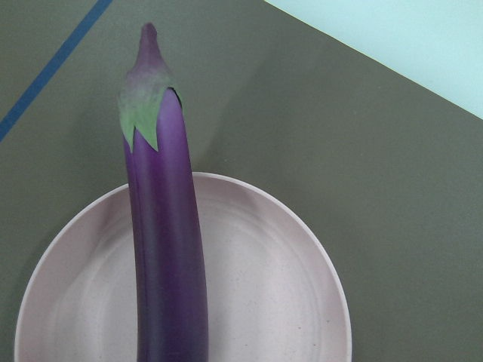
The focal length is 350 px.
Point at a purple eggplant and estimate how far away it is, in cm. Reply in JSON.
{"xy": [168, 252], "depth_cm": 18.9}
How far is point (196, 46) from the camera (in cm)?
27.3
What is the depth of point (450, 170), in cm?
24.9
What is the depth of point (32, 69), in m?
0.27
